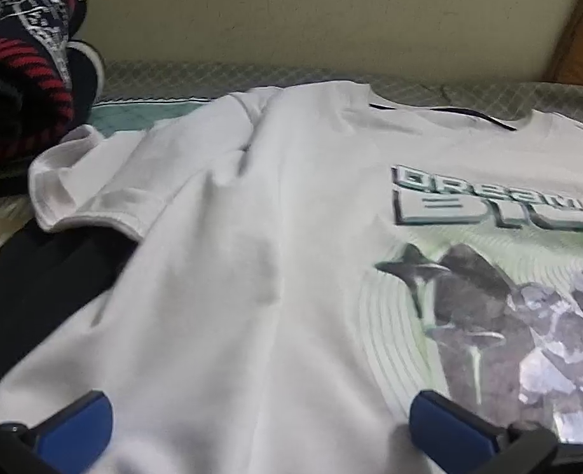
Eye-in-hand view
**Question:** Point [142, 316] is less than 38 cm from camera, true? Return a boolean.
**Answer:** true

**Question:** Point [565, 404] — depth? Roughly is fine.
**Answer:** 15 cm

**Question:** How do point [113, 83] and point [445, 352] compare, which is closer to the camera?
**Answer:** point [445, 352]

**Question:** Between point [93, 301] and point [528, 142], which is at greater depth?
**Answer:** point [528, 142]

